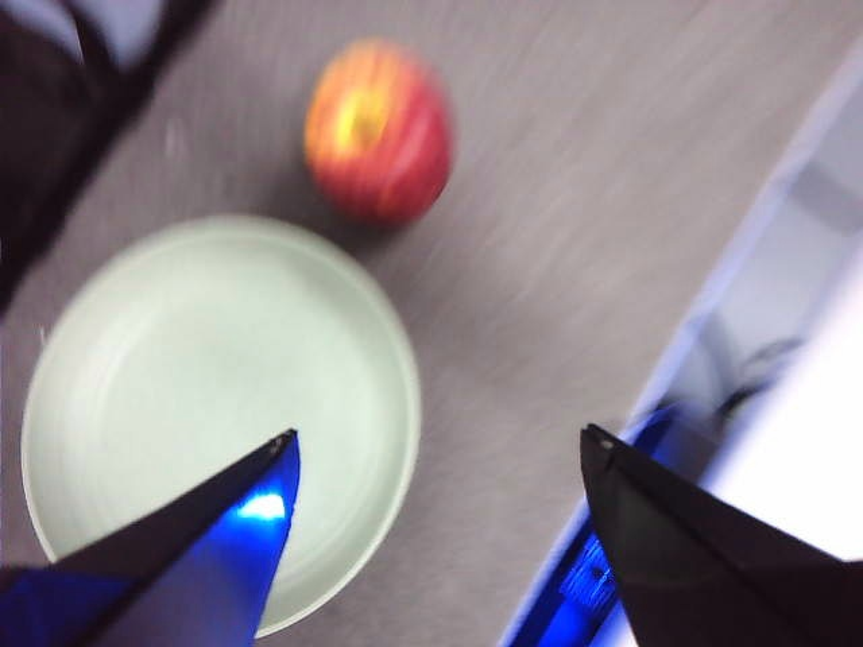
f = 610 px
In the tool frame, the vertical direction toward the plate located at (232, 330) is down.
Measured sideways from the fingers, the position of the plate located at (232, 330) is 10.9 cm left.
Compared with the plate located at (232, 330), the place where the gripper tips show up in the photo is lower.
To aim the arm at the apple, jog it 2.6 cm left and 5.6 cm up.
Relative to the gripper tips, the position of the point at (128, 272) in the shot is higher.
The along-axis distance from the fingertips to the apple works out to 15.7 cm.
